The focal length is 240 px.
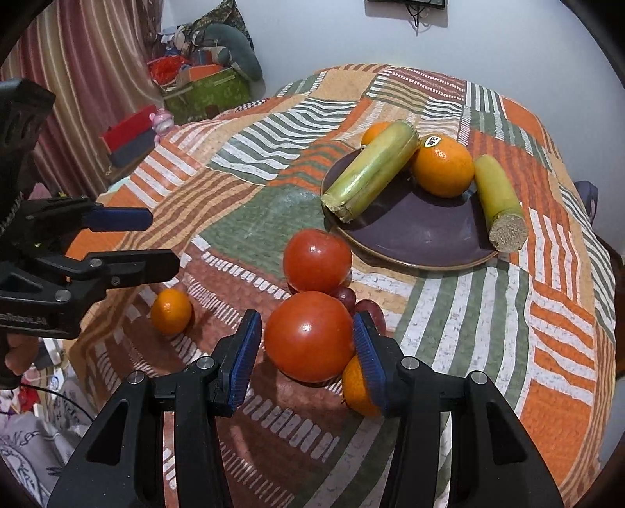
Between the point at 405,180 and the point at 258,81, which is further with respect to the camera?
the point at 258,81

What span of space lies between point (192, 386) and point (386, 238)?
17.3 cm

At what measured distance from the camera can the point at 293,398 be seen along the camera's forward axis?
0.389ft

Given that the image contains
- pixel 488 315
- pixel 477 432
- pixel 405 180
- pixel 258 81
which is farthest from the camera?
pixel 258 81

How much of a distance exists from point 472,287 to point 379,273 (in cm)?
7.3

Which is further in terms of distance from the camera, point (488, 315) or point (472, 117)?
point (472, 117)

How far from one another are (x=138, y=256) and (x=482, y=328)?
209 millimetres

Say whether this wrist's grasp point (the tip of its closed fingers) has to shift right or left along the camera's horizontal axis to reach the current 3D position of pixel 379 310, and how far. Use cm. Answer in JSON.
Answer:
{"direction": "right", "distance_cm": 4.5}

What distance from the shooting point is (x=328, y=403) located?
11.5 cm

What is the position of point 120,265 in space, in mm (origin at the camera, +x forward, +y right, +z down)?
(92, -89, 3)

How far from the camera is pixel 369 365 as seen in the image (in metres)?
0.085

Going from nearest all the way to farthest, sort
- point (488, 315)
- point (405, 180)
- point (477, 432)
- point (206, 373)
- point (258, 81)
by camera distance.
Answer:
1. point (477, 432)
2. point (206, 373)
3. point (488, 315)
4. point (405, 180)
5. point (258, 81)

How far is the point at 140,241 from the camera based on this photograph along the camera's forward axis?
22.7 centimetres

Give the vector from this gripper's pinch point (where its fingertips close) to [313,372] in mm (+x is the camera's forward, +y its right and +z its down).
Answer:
(-23, 3, 18)

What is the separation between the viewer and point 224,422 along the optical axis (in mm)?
111

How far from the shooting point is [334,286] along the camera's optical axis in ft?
0.486

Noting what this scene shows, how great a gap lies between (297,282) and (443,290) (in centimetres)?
10.1

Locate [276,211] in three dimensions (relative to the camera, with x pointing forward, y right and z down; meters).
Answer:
(0.228, -0.027, -0.046)

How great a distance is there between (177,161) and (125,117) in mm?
1523

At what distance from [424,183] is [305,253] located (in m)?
0.145

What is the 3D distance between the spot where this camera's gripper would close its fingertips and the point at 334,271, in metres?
0.037

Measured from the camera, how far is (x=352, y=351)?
11.4 centimetres

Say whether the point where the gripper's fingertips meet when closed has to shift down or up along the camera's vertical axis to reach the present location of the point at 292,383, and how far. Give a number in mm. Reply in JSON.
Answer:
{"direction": "down", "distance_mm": 34}

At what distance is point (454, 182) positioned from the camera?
183mm

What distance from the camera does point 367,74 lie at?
40.8 centimetres

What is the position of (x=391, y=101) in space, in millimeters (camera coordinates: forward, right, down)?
(369, 167, -303)

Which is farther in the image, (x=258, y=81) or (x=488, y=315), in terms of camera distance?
(x=258, y=81)
